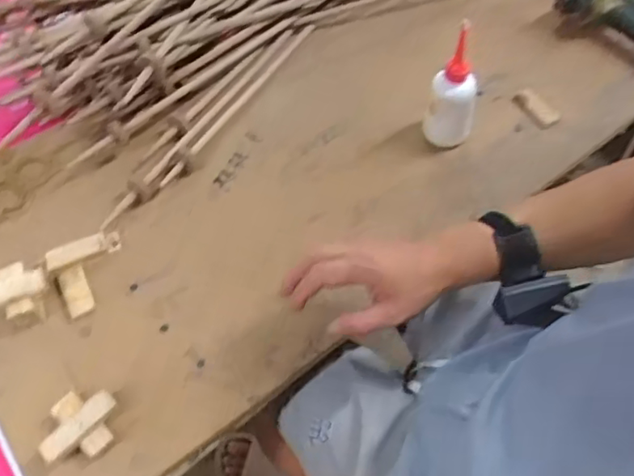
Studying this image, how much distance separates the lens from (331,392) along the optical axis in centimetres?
69.5

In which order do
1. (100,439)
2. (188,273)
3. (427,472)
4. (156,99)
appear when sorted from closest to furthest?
(427,472) < (100,439) < (188,273) < (156,99)

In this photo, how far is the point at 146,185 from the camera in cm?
74.5

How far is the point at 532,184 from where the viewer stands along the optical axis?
2.404ft

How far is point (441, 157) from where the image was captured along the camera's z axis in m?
0.761

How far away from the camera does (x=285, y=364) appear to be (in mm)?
634

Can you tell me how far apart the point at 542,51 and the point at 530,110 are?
0.318 feet

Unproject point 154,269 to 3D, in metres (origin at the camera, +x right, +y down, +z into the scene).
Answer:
(-0.188, 0.037, 0.690)

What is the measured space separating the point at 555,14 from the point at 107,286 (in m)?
0.694

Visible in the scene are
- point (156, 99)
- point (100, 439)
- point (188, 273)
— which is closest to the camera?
point (100, 439)

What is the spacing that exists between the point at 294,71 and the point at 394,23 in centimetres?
17.5

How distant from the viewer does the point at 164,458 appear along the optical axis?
592 mm

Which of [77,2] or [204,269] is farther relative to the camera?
[77,2]

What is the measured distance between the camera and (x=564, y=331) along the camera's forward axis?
0.428 metres

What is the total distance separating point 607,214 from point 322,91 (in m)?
0.429

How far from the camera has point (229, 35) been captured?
83.3 cm

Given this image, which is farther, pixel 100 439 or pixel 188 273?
pixel 188 273

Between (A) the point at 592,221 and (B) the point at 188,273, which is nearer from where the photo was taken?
(A) the point at 592,221

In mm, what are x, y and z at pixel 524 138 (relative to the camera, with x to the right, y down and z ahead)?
(268, -128, 771)

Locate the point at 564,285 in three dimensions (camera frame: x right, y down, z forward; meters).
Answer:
(0.233, 0.044, 0.560)

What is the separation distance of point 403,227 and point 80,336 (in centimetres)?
38.6

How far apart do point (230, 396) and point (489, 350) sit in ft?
0.891

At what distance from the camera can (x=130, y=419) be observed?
2.011ft
